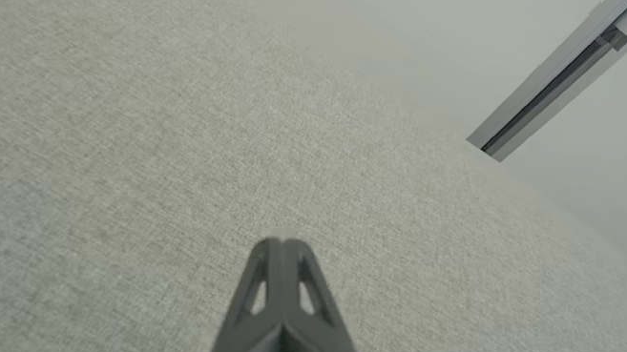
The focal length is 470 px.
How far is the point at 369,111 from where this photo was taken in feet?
1.132

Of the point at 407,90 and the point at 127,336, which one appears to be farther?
the point at 407,90

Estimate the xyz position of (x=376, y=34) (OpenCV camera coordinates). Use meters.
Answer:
(0.091, -0.201, 0.698)

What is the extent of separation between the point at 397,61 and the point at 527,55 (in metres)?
0.177

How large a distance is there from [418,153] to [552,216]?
0.481ft

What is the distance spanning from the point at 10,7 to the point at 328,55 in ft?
0.763

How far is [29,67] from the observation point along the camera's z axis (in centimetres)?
19.6

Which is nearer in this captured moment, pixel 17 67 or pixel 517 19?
pixel 17 67

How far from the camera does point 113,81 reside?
0.217 m

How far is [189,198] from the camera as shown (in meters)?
0.188

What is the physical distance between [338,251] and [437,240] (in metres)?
0.076

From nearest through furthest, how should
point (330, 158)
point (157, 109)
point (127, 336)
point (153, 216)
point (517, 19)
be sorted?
point (127, 336) → point (153, 216) → point (157, 109) → point (330, 158) → point (517, 19)

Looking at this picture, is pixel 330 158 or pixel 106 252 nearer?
pixel 106 252

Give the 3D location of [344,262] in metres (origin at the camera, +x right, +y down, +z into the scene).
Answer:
(0.014, 0.039, 0.207)

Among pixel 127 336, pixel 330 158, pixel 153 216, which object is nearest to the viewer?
pixel 127 336

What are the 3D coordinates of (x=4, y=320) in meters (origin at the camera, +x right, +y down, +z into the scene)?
(-0.087, 0.040, 0.124)

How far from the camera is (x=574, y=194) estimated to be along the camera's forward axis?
2.528ft

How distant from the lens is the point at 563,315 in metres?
0.278

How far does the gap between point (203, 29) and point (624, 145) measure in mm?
674

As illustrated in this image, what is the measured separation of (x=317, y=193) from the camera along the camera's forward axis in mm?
234

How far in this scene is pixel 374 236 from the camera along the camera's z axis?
0.234 meters

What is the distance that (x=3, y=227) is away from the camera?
0.142 meters
